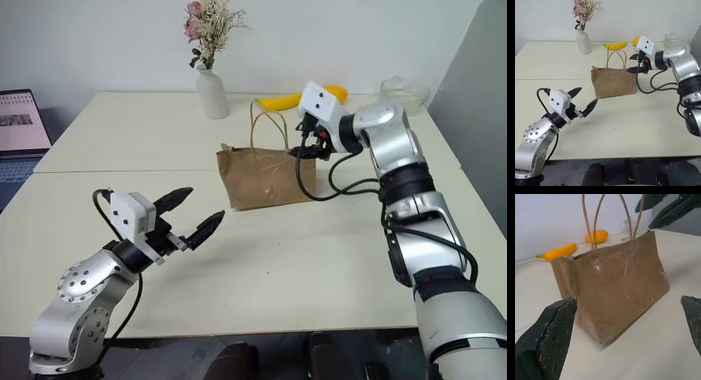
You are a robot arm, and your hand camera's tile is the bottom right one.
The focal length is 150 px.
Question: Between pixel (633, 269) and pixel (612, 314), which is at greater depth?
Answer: Pixel (633, 269) is the farther one.

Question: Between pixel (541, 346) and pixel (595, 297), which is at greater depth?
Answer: Pixel (595, 297) is the farther one.

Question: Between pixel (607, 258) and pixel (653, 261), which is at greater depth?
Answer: Pixel (653, 261) is the farther one.

